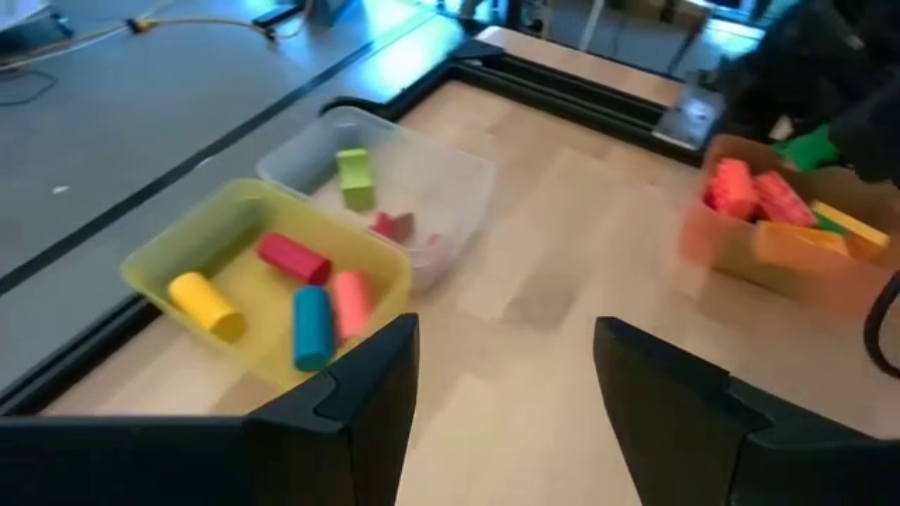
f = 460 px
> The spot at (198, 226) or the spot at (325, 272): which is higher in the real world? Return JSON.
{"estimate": "spot at (198, 226)"}
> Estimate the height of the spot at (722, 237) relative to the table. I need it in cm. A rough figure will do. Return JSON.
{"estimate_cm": 4}
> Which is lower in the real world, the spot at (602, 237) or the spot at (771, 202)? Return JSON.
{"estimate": "spot at (602, 237)"}
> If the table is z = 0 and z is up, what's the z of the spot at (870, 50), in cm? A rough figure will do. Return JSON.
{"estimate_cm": 19}
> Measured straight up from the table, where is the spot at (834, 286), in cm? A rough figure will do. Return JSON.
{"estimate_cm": 3}
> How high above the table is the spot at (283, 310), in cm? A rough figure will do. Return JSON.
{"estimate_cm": 0}
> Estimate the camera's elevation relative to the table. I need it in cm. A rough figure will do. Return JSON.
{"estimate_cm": 33}
